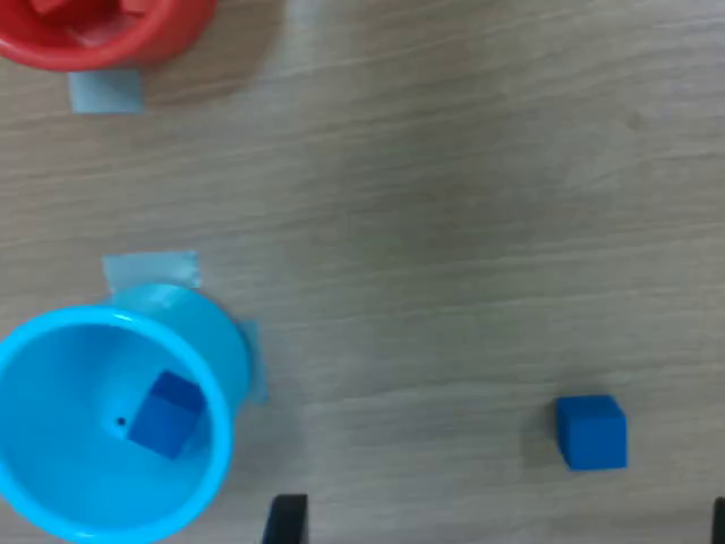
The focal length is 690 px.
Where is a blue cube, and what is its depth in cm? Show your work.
Pixel: (590, 422)
Endpoints: (591, 396), (591, 469)
Apparent size = 469 - 396 = 73 px
Real size: about 3.4 cm
Distance from the camera = focal length * real size / apparent size = 690 * 3.4 / 73 = 32.1 cm
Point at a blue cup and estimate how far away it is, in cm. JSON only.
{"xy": [84, 368], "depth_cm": 32.5}
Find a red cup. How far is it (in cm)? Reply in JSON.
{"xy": [49, 34], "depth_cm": 28.1}
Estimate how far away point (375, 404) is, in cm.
33.8
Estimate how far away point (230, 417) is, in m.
0.27
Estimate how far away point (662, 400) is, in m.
0.33
